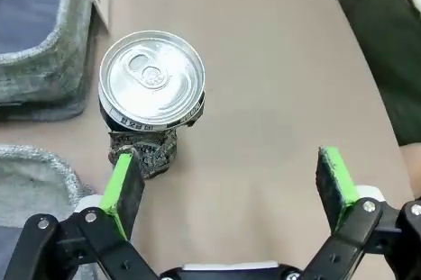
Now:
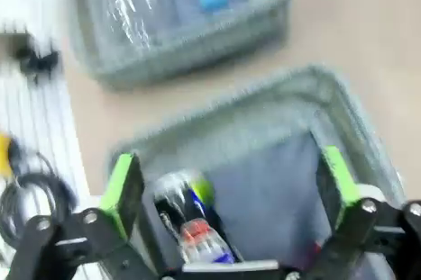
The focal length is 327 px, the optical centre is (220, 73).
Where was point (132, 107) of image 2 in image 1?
out of view
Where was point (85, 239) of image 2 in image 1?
on the gripper
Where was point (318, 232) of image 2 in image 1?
out of view
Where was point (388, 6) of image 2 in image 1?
[232, 105]
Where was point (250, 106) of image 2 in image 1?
out of view
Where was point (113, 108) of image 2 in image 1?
out of view
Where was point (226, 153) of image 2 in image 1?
out of view
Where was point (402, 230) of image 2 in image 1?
on the gripper
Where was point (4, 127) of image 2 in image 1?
out of view
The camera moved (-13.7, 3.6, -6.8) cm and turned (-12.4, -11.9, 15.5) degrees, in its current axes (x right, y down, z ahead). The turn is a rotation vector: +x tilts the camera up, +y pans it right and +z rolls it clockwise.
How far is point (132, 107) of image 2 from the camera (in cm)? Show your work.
In image 1: out of view, so can't triangulate
Estimated depth ≈ 35.4 cm
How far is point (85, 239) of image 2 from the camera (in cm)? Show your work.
In image 1: it moves with the camera, so can't triangulate
Estimated depth ≈ 8.7 cm
